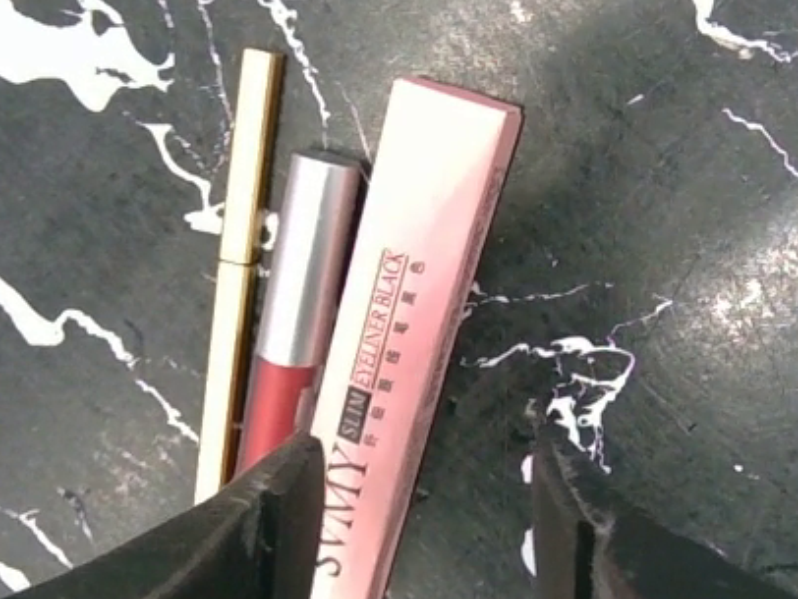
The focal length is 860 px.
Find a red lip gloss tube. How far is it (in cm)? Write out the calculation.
Location: (323, 179)
Edge pixels: (262, 308), (331, 321)
Size in the image = √((331 − 262)² + (321 − 308)²) = 70 px
True size ≈ 1.3 cm
Distance from the camera = focal length × true size ÷ size in the image = 860 × 1.3 ÷ 70 = 16.0 cm
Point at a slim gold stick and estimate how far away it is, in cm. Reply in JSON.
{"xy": [260, 65], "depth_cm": 15.6}
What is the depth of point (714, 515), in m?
0.176
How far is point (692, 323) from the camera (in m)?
0.165
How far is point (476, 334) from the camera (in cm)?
17.0
